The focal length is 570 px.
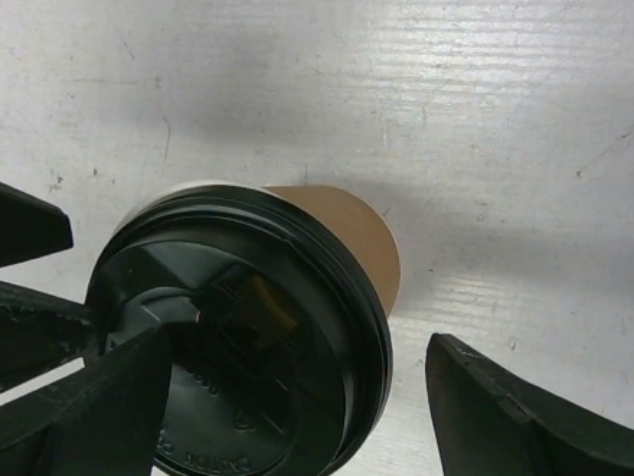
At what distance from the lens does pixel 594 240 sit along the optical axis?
20.2cm

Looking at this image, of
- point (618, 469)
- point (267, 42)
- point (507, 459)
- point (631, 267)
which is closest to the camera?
point (618, 469)

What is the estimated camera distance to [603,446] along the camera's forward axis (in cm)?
7.4

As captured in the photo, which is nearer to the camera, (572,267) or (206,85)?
(572,267)

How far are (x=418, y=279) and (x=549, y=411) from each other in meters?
0.138

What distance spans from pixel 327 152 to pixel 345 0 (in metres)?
0.056

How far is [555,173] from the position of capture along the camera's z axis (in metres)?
0.202

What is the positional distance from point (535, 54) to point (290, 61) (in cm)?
9.1

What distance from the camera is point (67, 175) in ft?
0.924

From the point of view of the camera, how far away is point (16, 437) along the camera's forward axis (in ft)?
0.248

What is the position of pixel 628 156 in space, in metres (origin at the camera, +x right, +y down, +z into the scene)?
(0.105, -0.027, 0.193)

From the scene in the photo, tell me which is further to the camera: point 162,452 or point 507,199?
point 507,199

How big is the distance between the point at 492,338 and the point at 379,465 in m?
0.082

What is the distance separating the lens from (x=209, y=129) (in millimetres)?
247

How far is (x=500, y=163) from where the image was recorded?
0.683 ft

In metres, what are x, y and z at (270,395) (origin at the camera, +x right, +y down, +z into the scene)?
(-0.011, 0.038, 0.135)

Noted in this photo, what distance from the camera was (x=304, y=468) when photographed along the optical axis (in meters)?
0.139

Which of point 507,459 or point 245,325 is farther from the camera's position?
point 245,325

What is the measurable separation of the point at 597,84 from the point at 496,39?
0.037 meters

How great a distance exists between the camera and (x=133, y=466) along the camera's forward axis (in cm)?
11.5

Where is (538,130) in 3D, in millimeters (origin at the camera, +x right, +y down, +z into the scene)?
(77, -37, 202)

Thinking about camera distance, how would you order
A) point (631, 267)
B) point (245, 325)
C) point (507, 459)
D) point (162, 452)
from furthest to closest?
point (631, 267) → point (162, 452) → point (245, 325) → point (507, 459)

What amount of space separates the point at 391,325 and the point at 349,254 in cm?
10.4
